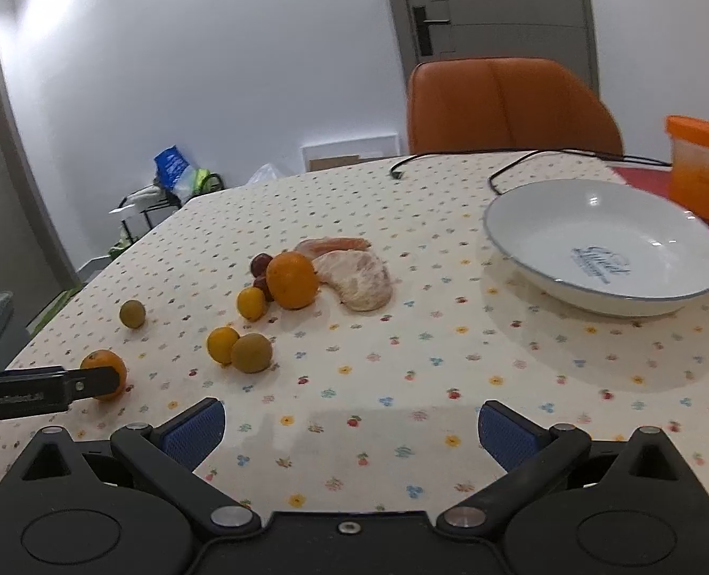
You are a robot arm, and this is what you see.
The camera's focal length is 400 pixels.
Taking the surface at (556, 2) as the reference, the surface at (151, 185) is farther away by 0.86 m.
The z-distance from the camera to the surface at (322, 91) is 1.69 m.
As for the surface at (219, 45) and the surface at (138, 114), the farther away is the surface at (138, 114).
